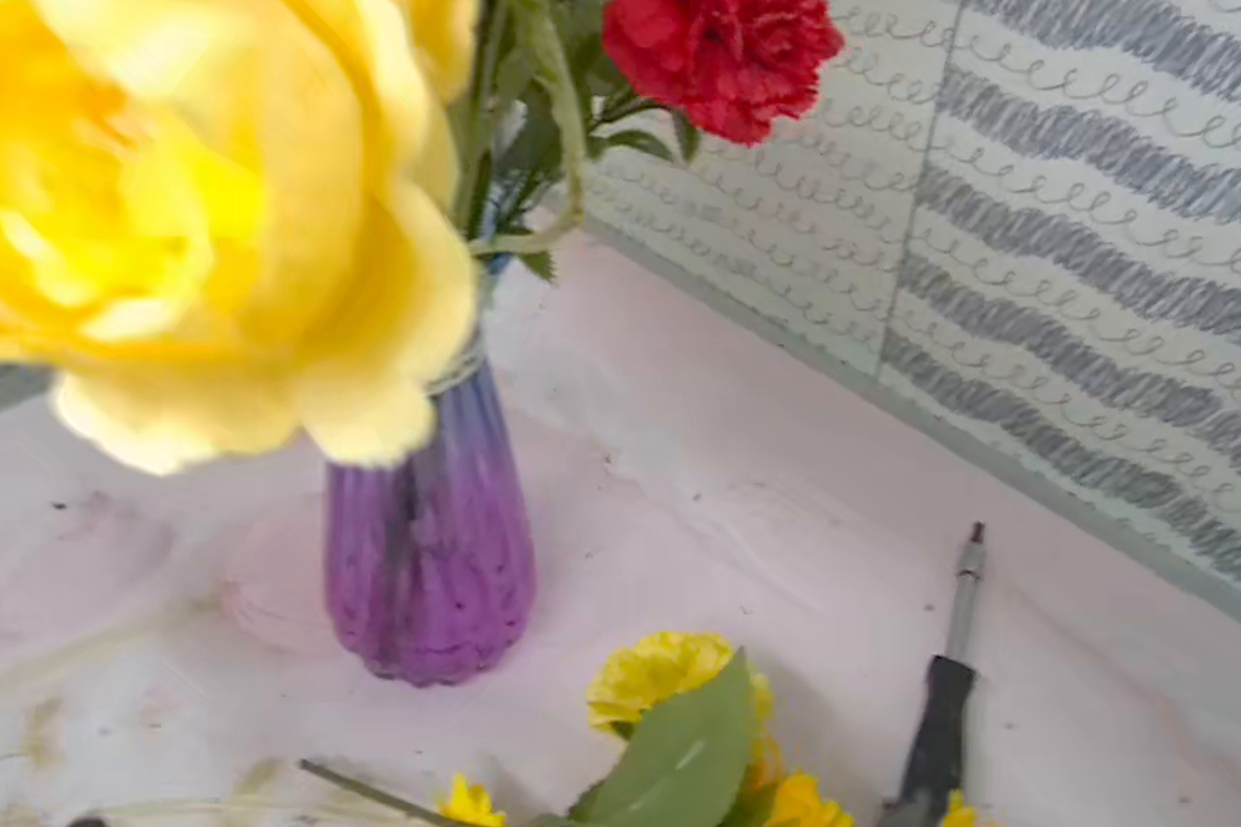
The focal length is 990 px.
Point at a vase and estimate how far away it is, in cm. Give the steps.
Location: (427, 524)
Opposite edges: (324, 545), (523, 500)
Apparent size = sqrt((523 - 324)^2 + (545 - 500)^2) = 204 px
Real size: about 9.2 cm
Depth = focal length * real size / apparent size = 990 * 9.2 / 204 = 44.6 cm
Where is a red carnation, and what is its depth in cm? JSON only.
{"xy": [723, 39], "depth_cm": 25.2}
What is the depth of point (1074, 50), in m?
0.489
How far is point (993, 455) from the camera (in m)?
0.599
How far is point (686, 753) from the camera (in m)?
0.369
